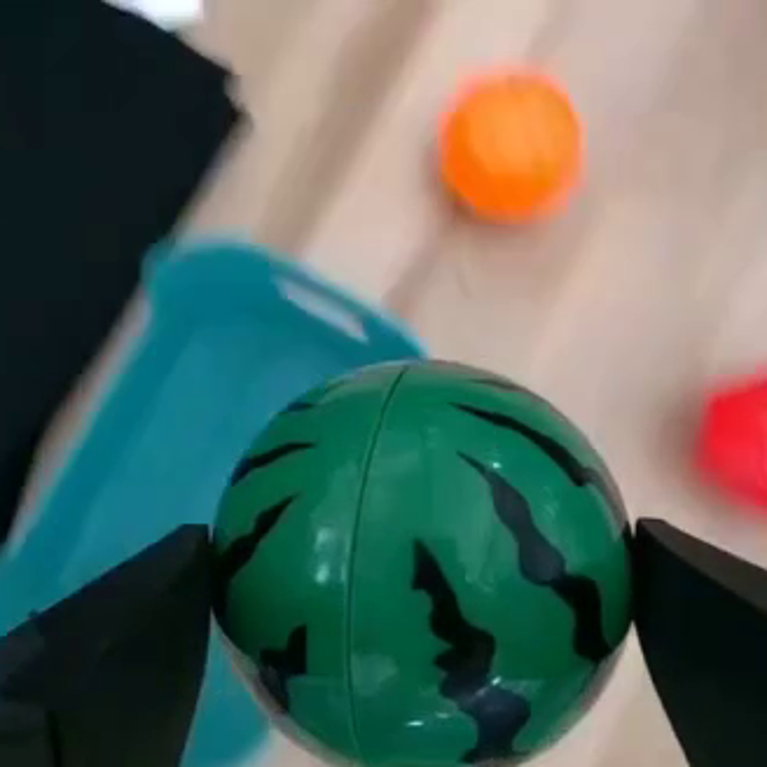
As viewed by the camera, the orange ball seen at (x=513, y=132) sits, relative to the gripper fingers, on the right.
Of the teal container seen at (x=258, y=330) and the green ball seen at (x=424, y=569), the object located closer to the end-effector's fingertips is the green ball.
The answer for where the orange ball seen at (x=513, y=132) is vertically in the image relative to the teal container seen at (x=258, y=330) is up.
Pushing the orange ball seen at (x=513, y=132) to the green ball seen at (x=424, y=569) moves it, in depth from the camera, closer
